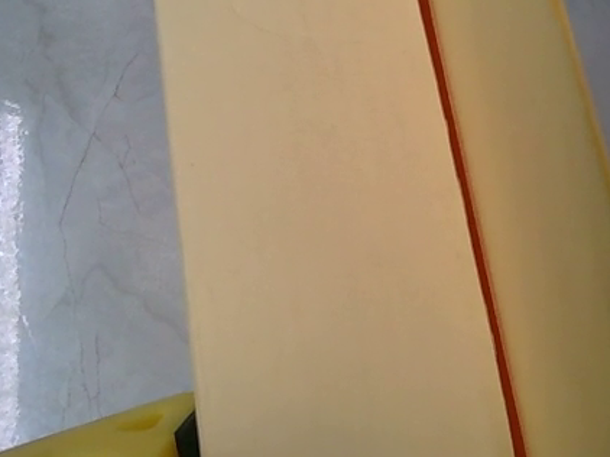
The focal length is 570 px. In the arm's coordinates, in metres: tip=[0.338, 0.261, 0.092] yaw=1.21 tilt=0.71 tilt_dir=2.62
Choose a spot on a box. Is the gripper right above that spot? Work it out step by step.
Box: pixel (341, 235)
Spot straight below the gripper: (386, 421)
Gap right in the image ≈ -0.008 m
Gap up in the image ≈ 0.027 m
Image right, in the arm's axes = (cos(yaw), sin(yaw)) = (cos(1.21), sin(1.21)) = (0.353, 0.936)
Image up, in the arm's axes = (-sin(yaw), cos(yaw)) = (-0.936, 0.353)
Move = gap right × image right + gap up × image up = -0.008 × (0.353, 0.936) + 0.027 × (-0.936, 0.353) = (-0.028, 0.002) m
New position = tip + move = (0.338, 0.261) + (-0.028, 0.002) = (0.310, 0.263) m
Length of the move = √((-0.028)² + 0.002²) = 0.028 m
Lined up (within 0.02 m)? 0.028 ≥ 0.02, so no
